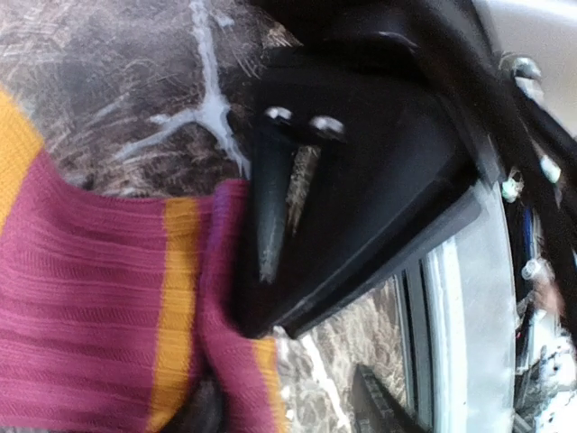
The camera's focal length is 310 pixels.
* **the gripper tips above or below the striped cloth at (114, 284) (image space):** below
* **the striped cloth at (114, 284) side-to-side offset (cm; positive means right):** -5.0
